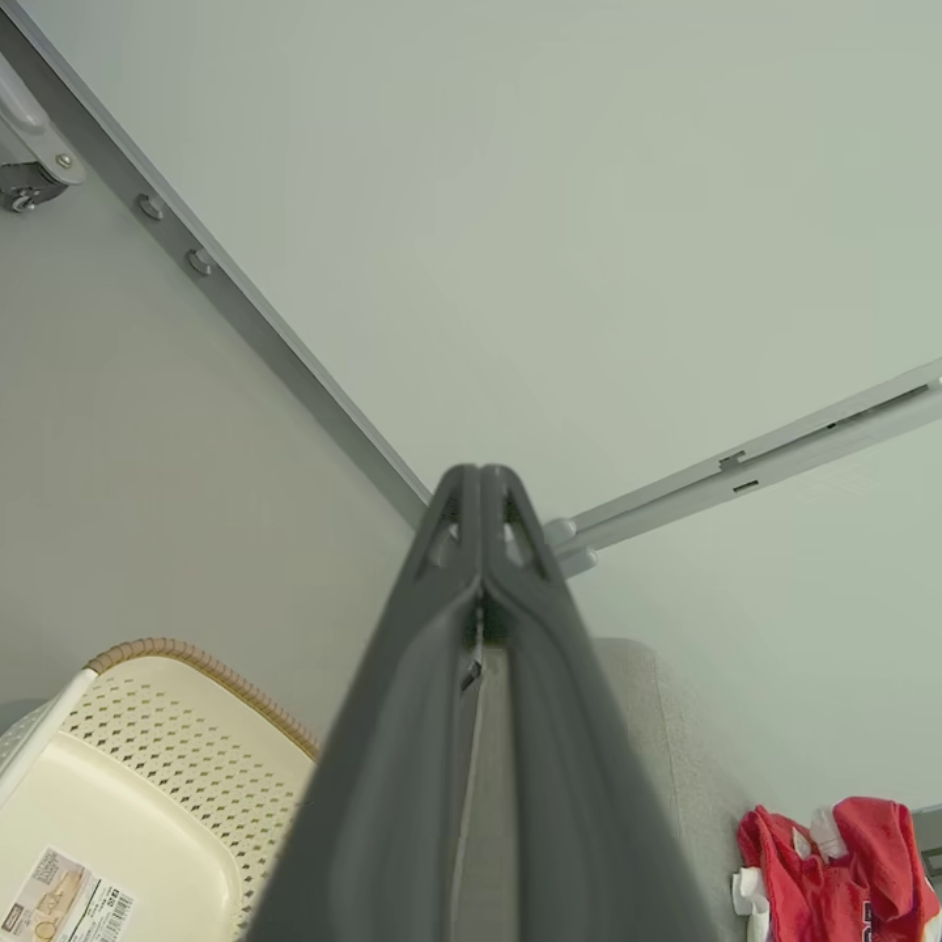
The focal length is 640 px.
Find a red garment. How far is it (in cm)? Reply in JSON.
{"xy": [858, 898], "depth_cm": 53.6}
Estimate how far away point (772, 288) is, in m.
0.736
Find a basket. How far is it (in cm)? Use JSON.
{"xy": [102, 832], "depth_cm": 46.6}
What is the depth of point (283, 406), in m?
0.879
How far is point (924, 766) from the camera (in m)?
1.183
